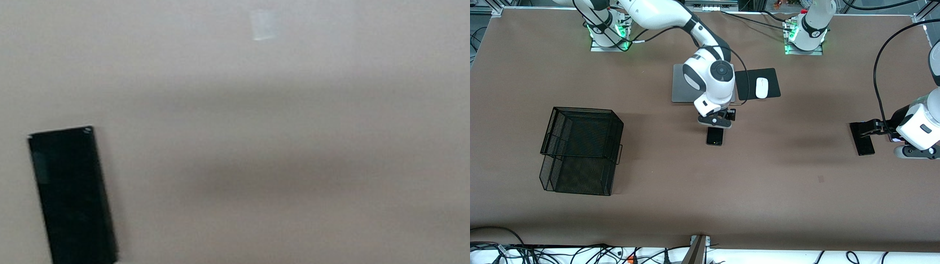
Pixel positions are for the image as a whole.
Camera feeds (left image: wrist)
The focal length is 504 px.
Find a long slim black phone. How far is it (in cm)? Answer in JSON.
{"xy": [73, 196], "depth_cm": 54.7}
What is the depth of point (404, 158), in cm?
53.6
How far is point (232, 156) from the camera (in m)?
0.541
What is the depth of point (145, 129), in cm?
53.9
